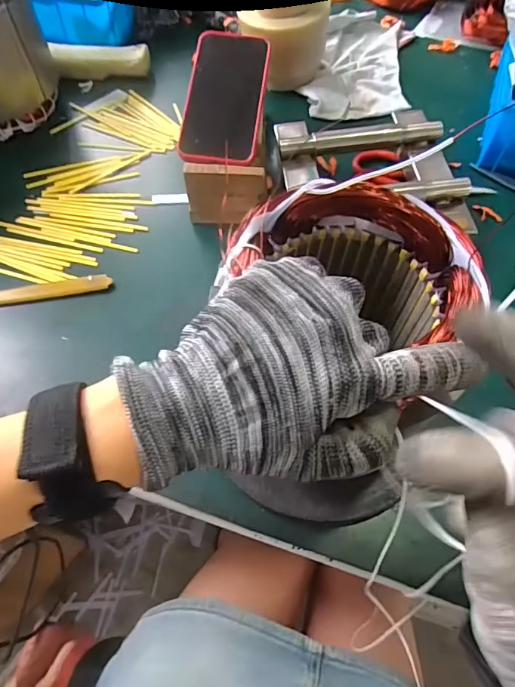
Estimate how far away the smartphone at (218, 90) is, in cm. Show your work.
Opposite edges: (232, 33), (217, 164)
True size parallel to the image plane ~ 14.0 cm
Apparent size = sqrt((232 - 217)**2 + (164 - 33)**2) = 132 px
Focal length ~ 450 px
Depth = focal length * true size / apparent size = 450 * 14.0 / 132 = 47.7 cm
